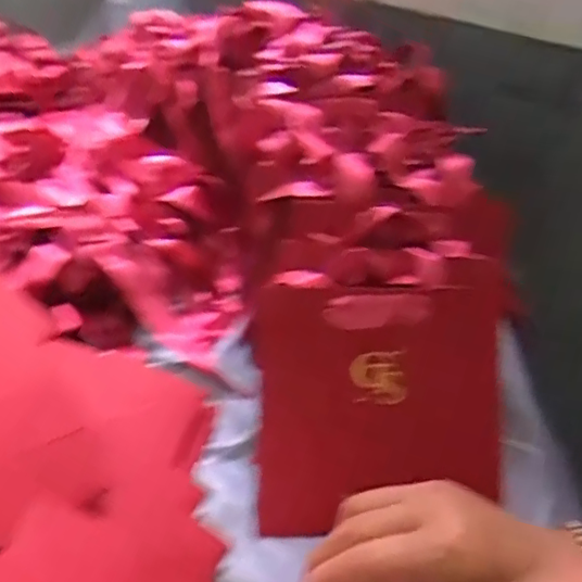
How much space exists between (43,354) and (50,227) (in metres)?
0.123

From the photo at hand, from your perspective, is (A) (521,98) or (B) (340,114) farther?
(A) (521,98)

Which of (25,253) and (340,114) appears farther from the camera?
(340,114)

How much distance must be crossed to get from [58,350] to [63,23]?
105.6 cm

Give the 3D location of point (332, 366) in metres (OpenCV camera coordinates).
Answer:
(0.024, 0.044, 0.359)

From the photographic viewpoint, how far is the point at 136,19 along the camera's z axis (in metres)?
0.721

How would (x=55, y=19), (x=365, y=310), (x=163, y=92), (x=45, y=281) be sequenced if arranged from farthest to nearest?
(x=55, y=19)
(x=163, y=92)
(x=45, y=281)
(x=365, y=310)

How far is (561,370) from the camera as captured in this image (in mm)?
686

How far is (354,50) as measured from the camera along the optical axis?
1.999 feet

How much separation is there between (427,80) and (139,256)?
1.043 feet

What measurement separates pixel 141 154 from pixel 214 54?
0.146 m

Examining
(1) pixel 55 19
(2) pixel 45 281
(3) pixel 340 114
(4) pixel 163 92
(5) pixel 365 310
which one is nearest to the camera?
(5) pixel 365 310

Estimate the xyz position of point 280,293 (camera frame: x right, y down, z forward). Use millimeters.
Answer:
(-6, 2, 354)

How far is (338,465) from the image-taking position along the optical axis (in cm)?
37.1

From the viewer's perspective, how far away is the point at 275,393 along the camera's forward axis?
1.213 feet

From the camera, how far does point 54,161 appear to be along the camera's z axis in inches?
20.48

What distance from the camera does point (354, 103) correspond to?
19.58 inches

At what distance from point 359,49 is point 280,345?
0.369 metres

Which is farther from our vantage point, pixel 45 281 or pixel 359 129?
pixel 359 129

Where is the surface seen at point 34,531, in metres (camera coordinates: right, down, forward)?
(-0.118, 0.110, 0.285)

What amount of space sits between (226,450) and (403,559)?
0.484 feet

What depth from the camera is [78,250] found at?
0.454 metres

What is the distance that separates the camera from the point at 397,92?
53.2cm
